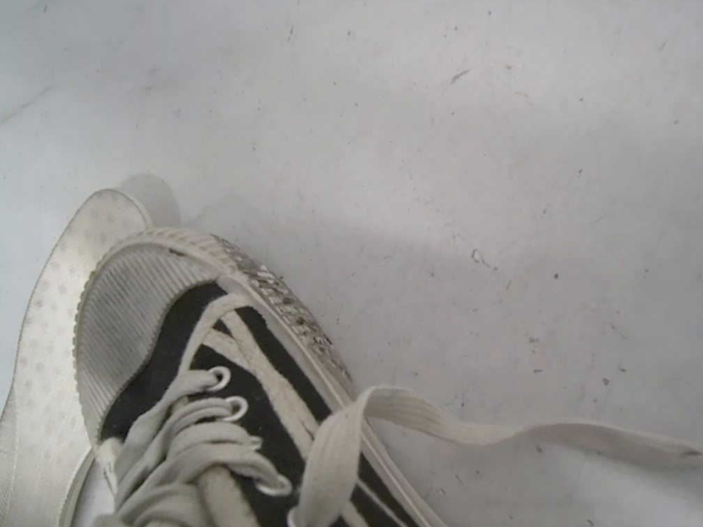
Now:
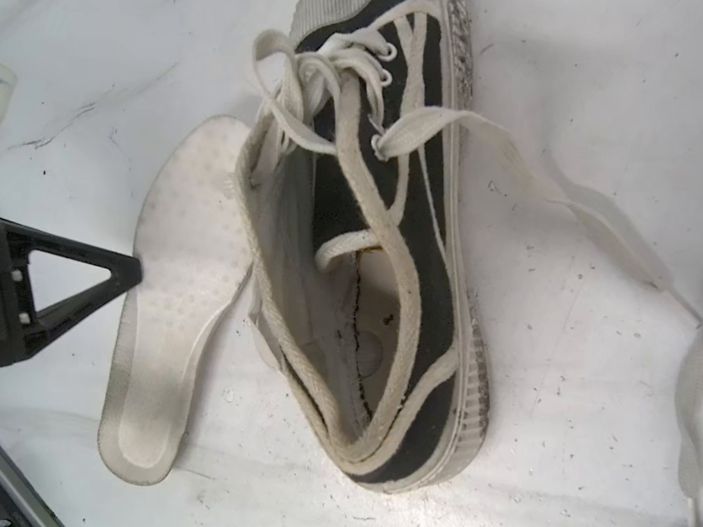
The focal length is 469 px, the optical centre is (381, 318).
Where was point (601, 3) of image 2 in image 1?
[611, 21]
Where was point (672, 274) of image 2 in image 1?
out of view
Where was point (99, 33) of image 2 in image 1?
out of view
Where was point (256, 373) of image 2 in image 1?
hidden
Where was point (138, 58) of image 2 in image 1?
out of view
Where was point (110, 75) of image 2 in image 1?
out of view
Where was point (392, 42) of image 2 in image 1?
moved
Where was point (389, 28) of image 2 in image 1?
moved
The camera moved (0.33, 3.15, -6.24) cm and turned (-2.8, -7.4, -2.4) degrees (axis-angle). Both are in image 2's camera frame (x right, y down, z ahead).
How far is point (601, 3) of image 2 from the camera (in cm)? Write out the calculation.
Same point in image 1: (611, 21)
Lens distortion: small, but non-square pixels can throw off triangulation
Depth ≈ 19.8 cm
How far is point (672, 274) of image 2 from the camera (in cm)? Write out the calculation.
Same point in image 1: out of view, so can't triangulate
Depth ≈ 18.4 cm
